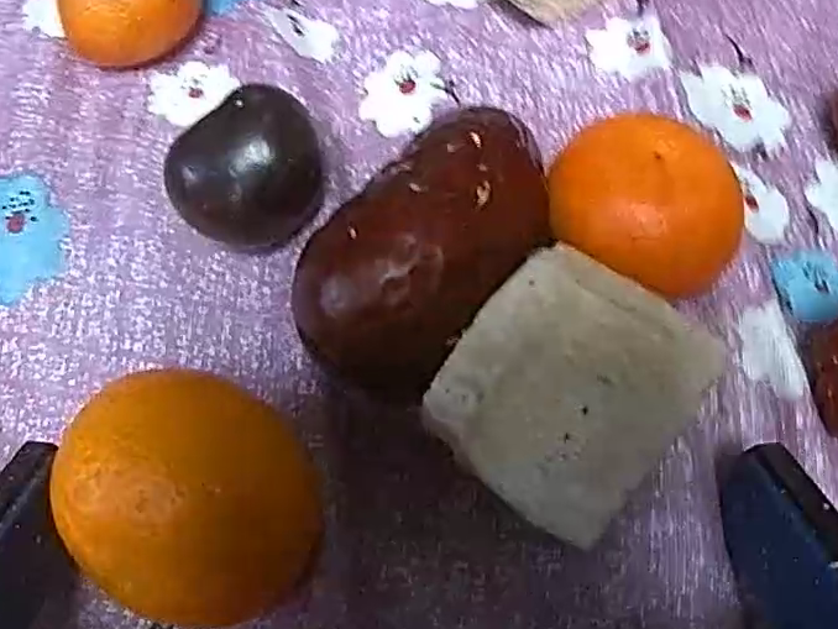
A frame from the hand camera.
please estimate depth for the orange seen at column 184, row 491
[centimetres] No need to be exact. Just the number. 8
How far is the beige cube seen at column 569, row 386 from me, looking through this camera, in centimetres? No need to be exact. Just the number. 9
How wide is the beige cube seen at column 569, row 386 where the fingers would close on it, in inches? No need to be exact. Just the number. 1
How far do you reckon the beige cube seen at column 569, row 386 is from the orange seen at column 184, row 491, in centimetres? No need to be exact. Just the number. 5
